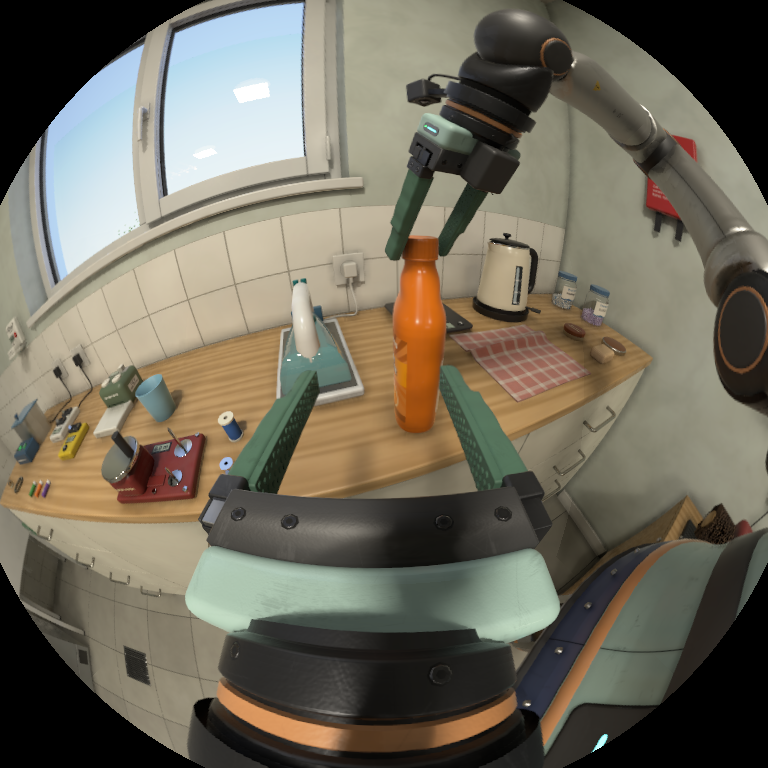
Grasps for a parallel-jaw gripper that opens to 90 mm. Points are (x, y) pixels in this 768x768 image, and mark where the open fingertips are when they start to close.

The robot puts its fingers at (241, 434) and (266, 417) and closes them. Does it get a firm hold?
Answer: No

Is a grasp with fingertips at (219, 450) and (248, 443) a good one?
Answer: No

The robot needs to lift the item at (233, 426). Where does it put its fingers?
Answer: [[221, 439], [245, 423]]

